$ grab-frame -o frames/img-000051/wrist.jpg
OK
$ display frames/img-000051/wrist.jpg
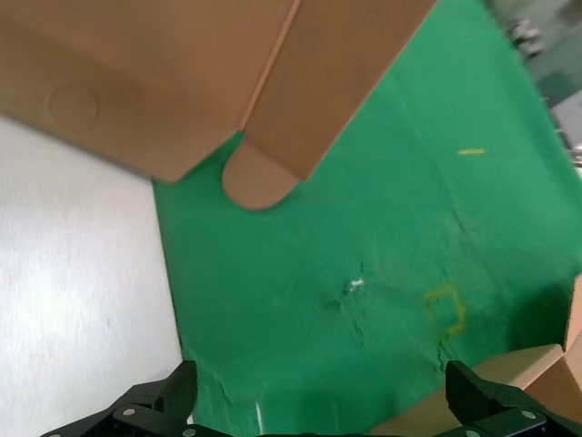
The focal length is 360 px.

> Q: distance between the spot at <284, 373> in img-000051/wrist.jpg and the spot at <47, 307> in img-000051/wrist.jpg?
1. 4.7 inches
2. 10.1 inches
1
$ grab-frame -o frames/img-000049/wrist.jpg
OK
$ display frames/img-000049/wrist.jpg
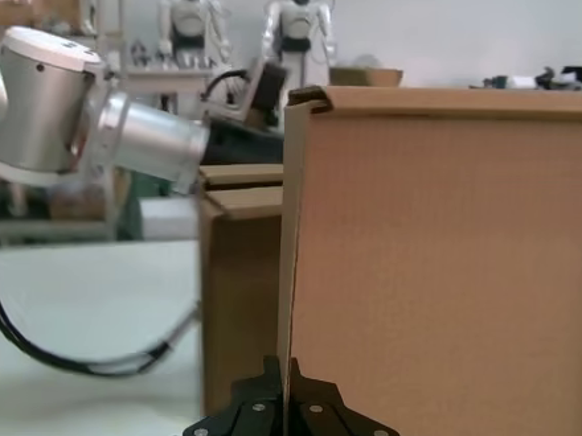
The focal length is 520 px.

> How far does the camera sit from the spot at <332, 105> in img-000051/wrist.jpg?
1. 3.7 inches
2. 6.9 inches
2
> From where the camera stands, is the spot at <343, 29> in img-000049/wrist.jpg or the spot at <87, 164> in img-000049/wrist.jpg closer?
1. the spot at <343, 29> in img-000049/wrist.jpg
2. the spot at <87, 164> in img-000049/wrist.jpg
2
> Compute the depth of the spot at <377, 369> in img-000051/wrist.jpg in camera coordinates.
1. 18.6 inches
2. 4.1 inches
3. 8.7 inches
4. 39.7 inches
3
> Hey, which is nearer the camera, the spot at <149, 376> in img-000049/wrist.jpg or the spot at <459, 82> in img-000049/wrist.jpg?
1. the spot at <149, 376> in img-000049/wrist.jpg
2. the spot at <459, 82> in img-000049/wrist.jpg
1
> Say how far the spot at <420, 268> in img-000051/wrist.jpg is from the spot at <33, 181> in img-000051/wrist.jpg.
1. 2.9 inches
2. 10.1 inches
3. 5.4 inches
2
